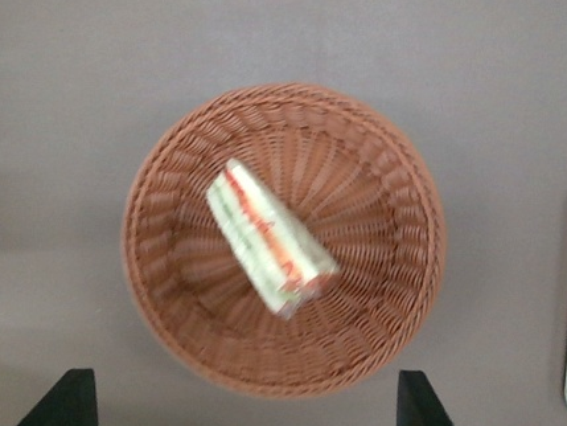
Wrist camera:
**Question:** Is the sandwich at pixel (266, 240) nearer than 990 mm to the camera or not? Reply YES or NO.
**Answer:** YES

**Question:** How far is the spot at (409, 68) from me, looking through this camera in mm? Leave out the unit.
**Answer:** 489

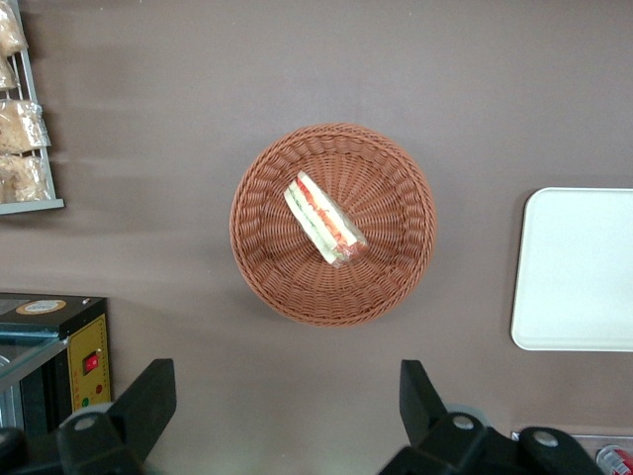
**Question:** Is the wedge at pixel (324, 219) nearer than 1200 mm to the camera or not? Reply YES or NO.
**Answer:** YES

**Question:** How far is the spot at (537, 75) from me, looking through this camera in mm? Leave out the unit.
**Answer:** 557

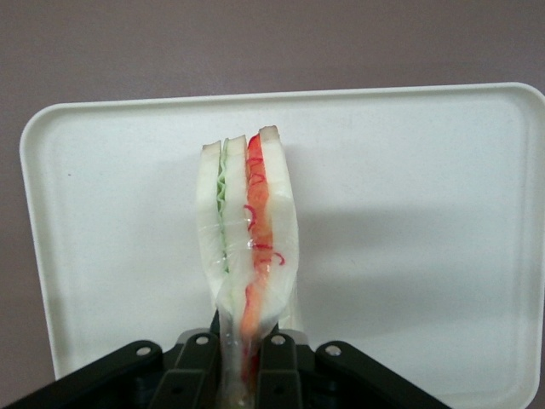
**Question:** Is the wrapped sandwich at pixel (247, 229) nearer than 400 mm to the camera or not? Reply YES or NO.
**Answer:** YES

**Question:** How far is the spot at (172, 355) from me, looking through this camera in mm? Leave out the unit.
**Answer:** 115

